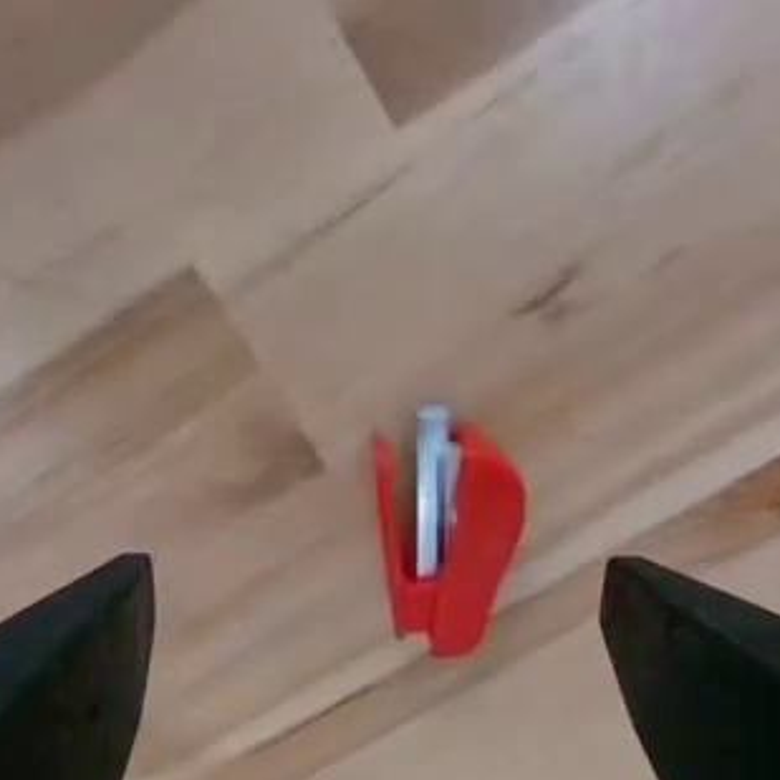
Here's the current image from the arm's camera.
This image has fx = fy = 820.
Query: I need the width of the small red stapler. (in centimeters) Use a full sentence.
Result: Width-wise, the small red stapler comes in at 2.6 cm.
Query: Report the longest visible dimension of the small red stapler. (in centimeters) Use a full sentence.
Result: Measured end to end, the small red stapler is approximately 4.5 cm.
